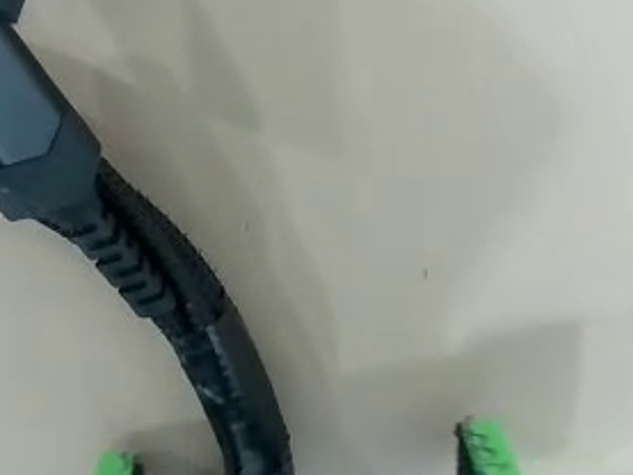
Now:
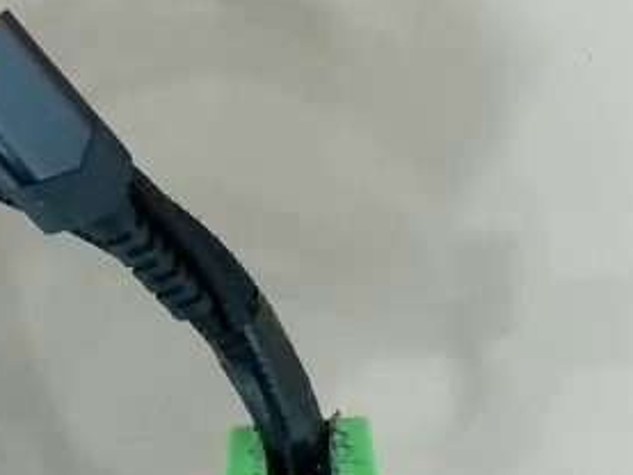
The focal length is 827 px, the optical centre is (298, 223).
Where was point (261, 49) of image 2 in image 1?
[258, 156]
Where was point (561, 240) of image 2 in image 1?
[627, 343]
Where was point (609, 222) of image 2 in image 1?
out of view
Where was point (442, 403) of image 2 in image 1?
out of view
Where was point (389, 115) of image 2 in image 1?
[423, 223]
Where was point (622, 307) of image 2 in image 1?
out of view
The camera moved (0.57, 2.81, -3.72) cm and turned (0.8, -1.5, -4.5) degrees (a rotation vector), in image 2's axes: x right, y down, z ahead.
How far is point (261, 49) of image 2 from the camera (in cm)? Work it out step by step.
In image 1: (258, 156)
Lens distortion: small
Corrected for the turn = (258, 156) rotated by (-0.8, 1.5, 4.5) degrees = (285, 166)
Disparity in y = 166 - 49 = 117 px
Pixels from centre = 166 - 223 = -57 px
Depth = (focal length * move down - pixels from centre * move ahead) / disparity = (827 * 2.81 - (-57) * (-3.72)) / 117 = (2323.87 - 212.04) / 117 = 2111.83 / 117 = 18.0 cm
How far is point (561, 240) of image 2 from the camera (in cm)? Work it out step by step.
In image 1: (627, 343)
Lens distortion: too large to triangulate
Depth: about 19.6 cm
